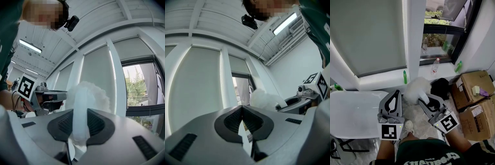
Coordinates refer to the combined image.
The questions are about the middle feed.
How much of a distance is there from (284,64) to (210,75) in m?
2.689

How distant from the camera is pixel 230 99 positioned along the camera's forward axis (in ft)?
1.534

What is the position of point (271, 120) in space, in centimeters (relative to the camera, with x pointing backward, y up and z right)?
(-5.1, -4.8, 3.2)

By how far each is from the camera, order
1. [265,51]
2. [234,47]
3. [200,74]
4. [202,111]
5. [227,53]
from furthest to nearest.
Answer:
[265,51], [234,47], [227,53], [200,74], [202,111]

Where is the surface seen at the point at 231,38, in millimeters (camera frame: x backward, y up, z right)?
(-1025, 1221, -395)

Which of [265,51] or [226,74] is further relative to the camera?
[265,51]

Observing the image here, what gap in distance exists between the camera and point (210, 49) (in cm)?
80.7

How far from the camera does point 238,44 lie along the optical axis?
3.661 feet

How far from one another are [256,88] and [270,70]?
155.8cm

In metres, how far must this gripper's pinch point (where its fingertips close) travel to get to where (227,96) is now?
0.442

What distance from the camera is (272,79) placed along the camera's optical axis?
5.779 feet

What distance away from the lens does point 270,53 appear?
2.024 meters

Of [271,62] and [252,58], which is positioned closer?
[252,58]

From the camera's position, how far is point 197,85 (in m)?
0.423

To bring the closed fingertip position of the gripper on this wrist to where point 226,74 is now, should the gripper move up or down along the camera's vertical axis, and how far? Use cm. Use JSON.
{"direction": "up", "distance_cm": 16.1}

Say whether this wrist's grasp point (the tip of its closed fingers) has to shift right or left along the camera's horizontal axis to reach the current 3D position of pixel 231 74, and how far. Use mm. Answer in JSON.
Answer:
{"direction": "left", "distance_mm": 214}

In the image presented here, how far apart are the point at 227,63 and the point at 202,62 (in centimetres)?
45.9

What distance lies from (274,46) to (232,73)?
6.926 feet

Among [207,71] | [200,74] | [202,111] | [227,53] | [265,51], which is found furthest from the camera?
[265,51]

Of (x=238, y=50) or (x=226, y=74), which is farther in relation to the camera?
(x=238, y=50)

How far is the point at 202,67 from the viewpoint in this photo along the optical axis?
55.4 cm

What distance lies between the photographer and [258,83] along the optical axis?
1169mm

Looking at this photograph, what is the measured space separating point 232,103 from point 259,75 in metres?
0.912

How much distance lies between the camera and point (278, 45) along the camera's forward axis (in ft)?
5.431

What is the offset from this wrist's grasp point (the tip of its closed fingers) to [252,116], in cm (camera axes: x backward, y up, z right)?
(4.0, -0.1, 1.5)

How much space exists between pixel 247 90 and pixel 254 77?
39.8 cm

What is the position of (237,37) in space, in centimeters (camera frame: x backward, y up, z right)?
(-105.7, 126.5, -24.8)
